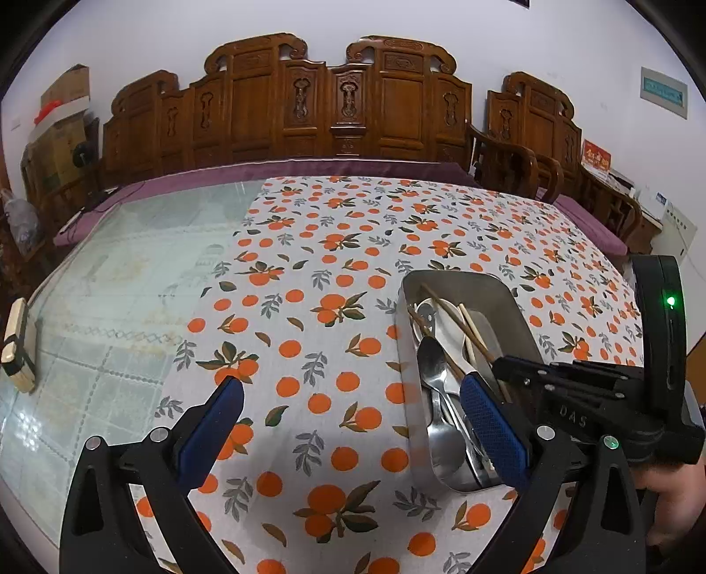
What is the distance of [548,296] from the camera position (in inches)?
13.21

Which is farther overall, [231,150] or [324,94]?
[231,150]

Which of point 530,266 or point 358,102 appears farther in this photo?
point 358,102

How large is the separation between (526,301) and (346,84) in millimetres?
1205

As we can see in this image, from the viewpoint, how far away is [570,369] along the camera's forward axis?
0.162 metres

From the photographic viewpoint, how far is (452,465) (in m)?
0.178

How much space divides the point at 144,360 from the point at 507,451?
33.1 centimetres

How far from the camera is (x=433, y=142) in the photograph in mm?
1092

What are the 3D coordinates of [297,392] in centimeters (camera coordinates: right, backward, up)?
(-4.9, -22.7, -8.2)

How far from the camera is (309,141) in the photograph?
3.559ft

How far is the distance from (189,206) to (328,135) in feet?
2.708

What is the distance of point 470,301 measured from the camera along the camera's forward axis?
29.5cm

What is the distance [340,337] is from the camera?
27.4cm

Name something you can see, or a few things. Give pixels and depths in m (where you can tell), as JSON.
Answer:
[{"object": "steel tray", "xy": [503, 313], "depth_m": 0.266}, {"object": "orange-print tablecloth", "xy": [335, 309], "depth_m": 0.302}, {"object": "small wooden block", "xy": [17, 345]}]

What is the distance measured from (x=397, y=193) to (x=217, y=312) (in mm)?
438

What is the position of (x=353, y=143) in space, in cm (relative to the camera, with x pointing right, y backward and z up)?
(0.3, -109.9, 71.9)

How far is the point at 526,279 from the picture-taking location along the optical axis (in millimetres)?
361

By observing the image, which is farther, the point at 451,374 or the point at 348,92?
the point at 348,92
